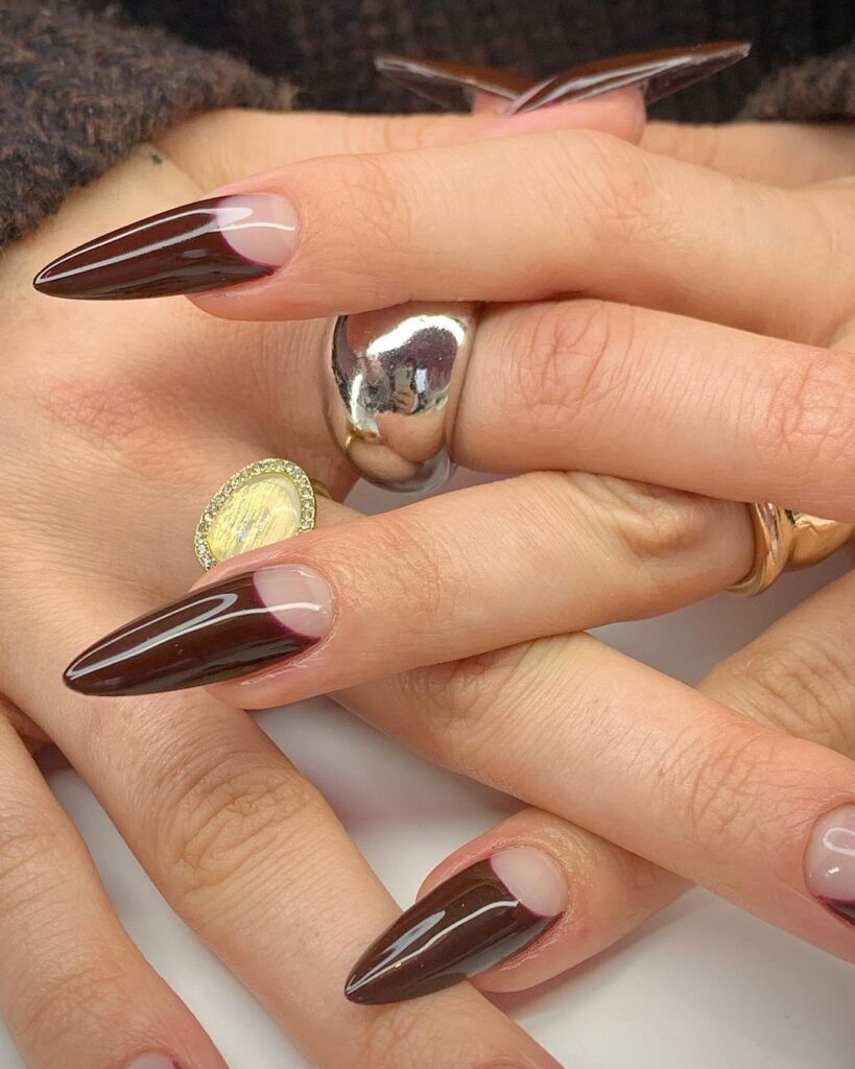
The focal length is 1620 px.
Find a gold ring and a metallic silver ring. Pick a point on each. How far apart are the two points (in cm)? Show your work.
Gold ring: at (257, 509), depth ≈ 18.7 cm
Metallic silver ring: at (398, 389), depth ≈ 18.1 cm
Offset in the image plane ≈ 2.1 cm
Depth offset = 18.7 - 18.1 = 0.6 cm
Total distance = √(offset in the image plane² + depth offset²) = √(2.1² + 0.6²) = 2.2 cm
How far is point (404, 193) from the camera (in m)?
0.181
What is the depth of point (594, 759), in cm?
17.4
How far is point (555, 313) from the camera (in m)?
0.190
